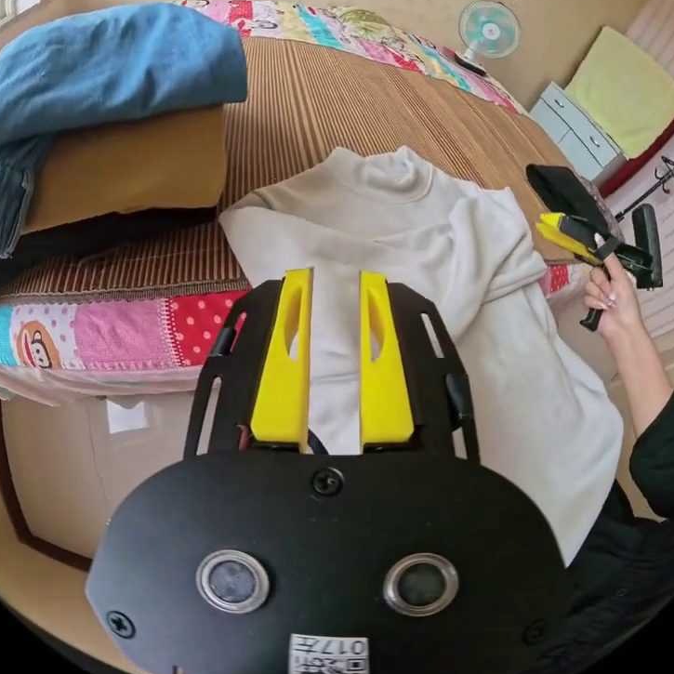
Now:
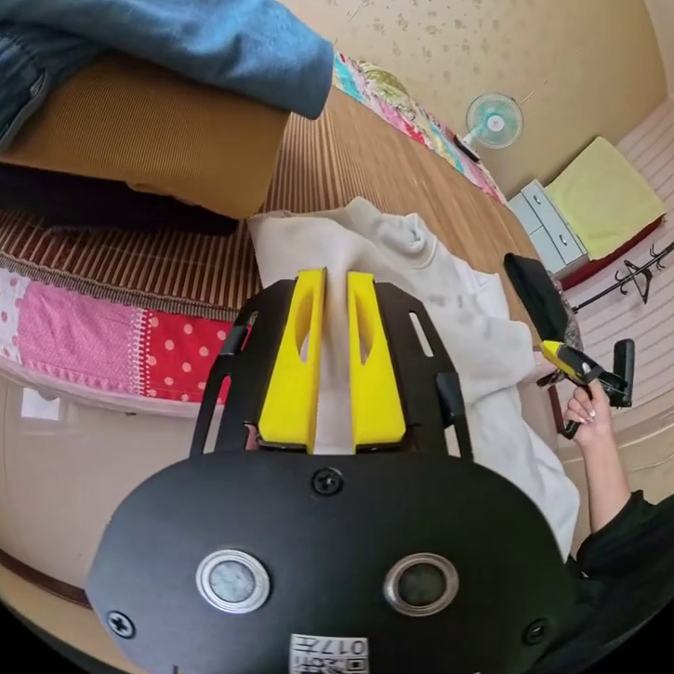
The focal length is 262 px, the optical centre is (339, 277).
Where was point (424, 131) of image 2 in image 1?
[417, 57]
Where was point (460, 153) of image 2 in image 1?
[463, 71]
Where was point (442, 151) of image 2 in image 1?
[441, 73]
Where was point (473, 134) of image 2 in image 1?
[472, 47]
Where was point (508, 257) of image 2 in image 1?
[531, 168]
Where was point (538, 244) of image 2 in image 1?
[569, 151]
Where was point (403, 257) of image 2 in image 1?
[394, 194]
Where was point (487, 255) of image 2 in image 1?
[504, 170]
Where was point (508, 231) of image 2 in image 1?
[530, 141]
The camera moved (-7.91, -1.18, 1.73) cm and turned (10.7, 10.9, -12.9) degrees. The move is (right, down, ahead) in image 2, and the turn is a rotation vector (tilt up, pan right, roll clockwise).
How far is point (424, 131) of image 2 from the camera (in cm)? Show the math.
In image 1: (417, 57)
Lens distortion: too large to triangulate
Depth ~ 133.6 cm
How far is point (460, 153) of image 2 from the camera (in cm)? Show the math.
In image 1: (463, 71)
Lens distortion: too large to triangulate
Depth ~ 160.6 cm
